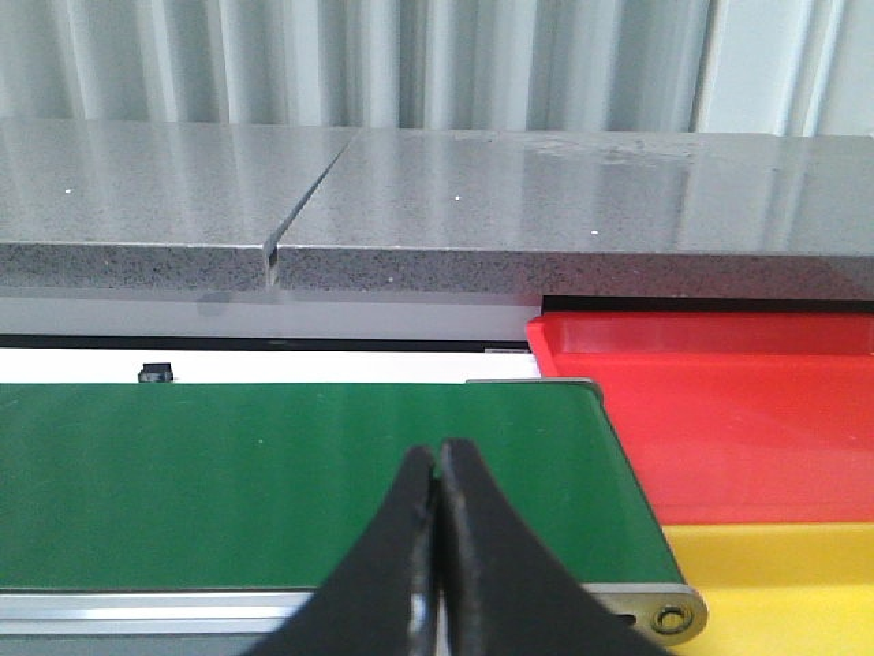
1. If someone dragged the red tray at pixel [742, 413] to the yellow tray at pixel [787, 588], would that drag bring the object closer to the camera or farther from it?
closer
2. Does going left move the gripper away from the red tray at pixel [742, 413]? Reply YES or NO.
YES
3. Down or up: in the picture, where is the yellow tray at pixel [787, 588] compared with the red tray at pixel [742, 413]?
down
